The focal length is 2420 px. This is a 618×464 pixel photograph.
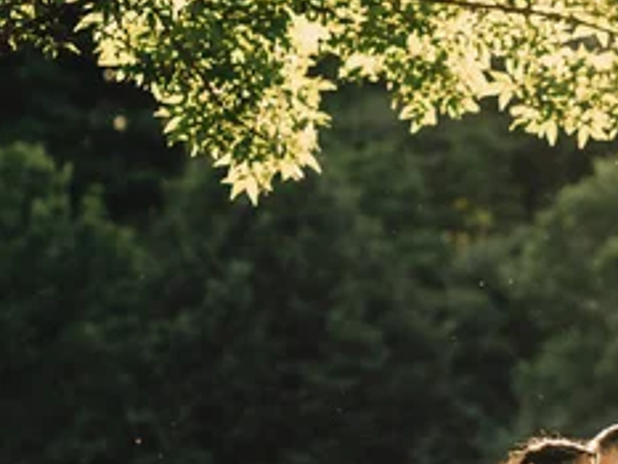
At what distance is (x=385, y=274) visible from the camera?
66.1 m

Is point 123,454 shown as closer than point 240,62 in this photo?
No

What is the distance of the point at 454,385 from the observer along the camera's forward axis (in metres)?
65.6

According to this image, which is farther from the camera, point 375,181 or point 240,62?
point 375,181

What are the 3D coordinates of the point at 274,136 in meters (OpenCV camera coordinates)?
(-0.17, -0.46, 11.73)

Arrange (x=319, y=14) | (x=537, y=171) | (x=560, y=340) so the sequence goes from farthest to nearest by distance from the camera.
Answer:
(x=537, y=171) > (x=560, y=340) > (x=319, y=14)

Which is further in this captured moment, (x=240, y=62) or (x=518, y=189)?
(x=518, y=189)

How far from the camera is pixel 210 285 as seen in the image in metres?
65.4

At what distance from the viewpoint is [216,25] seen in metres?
10.7

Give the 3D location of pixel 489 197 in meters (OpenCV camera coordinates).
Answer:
(5.44, -1.04, 73.05)

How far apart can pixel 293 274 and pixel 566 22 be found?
54591 millimetres

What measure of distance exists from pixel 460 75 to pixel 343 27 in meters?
0.79

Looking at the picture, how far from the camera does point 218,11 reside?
10688 mm

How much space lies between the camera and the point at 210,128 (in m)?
11.4

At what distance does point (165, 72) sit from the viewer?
11.1m

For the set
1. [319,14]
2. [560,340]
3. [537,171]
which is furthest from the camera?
[537,171]

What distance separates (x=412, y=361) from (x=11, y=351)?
10755 mm

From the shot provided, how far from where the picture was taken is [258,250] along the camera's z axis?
66391 millimetres

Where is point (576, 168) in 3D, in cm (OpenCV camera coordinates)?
(832, -198, 7517)

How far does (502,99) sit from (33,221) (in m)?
53.5

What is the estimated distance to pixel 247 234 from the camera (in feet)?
218

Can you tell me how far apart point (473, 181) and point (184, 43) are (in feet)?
202

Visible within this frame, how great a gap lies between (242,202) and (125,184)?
32.3 ft
